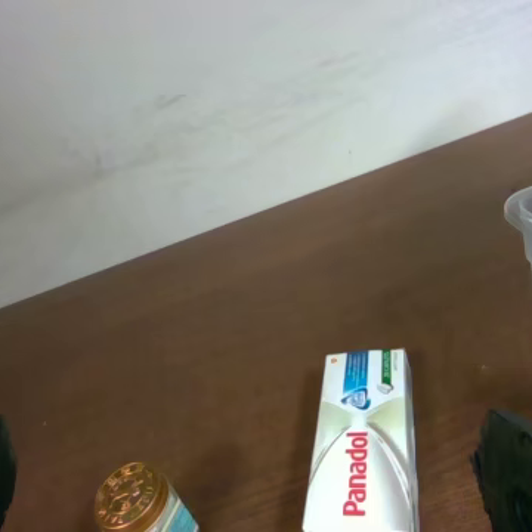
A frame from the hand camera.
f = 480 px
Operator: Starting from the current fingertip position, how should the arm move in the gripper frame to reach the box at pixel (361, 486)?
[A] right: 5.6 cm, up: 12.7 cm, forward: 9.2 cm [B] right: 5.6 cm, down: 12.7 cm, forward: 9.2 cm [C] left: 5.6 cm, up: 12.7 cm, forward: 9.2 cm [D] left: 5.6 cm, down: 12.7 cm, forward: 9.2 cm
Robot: B
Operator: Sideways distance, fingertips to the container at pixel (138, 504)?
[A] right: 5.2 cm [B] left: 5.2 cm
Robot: B
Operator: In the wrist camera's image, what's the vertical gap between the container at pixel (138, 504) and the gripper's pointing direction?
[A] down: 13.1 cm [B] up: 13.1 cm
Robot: A
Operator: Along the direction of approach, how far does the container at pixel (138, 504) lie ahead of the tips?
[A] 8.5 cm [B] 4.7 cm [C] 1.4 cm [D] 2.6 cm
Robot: A
